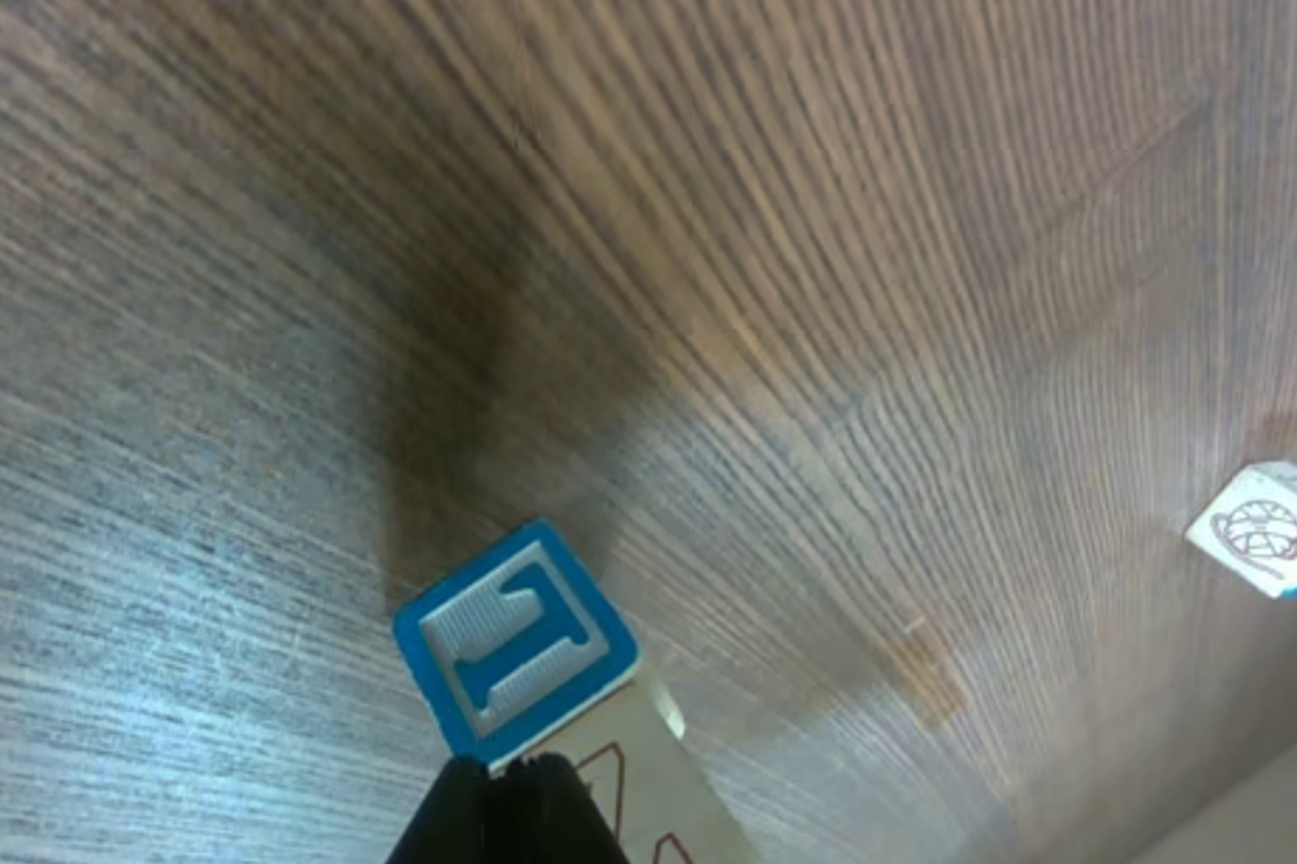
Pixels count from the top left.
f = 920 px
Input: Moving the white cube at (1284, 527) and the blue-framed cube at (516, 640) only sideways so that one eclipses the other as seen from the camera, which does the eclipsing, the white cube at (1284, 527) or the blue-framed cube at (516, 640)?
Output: The blue-framed cube
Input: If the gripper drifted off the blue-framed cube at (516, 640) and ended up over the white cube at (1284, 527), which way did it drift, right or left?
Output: Right
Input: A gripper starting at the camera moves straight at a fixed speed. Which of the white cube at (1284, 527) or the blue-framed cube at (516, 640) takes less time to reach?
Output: The blue-framed cube
